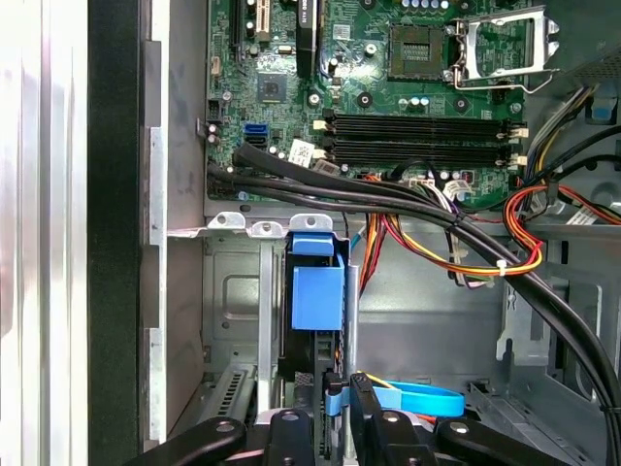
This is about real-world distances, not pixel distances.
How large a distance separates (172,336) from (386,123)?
8.31 inches

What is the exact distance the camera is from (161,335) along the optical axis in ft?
0.49

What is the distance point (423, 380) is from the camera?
1.050 feet

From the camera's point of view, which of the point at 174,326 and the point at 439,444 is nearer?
the point at 439,444

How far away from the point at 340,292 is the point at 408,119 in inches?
7.24

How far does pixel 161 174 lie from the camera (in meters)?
0.14

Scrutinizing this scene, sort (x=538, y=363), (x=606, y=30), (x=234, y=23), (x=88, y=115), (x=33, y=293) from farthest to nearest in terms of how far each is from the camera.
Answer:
(x=33, y=293) → (x=234, y=23) → (x=538, y=363) → (x=606, y=30) → (x=88, y=115)

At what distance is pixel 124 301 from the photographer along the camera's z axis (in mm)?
140

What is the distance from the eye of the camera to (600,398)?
0.19 metres

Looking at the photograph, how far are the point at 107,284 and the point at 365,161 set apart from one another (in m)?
0.20

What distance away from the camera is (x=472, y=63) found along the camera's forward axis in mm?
289

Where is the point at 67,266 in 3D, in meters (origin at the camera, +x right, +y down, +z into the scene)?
(-0.199, 0.024, 0.311)

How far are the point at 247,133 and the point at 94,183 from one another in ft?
0.54

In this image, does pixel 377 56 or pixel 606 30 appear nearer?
pixel 606 30

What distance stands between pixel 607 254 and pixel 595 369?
0.07 m

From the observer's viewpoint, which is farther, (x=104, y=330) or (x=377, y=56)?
(x=377, y=56)

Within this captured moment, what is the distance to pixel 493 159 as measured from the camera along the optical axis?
0.962 feet

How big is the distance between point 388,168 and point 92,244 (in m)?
0.21

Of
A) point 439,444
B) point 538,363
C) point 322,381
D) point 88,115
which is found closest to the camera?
point 439,444

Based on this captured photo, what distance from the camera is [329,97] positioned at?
0.29 meters

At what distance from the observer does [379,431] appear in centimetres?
10.0

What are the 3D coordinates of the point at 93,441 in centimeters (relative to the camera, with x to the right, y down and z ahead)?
(-8.1, 7.6, 14.1)

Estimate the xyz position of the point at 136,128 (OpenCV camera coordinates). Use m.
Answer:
(-0.063, -0.039, 0.138)
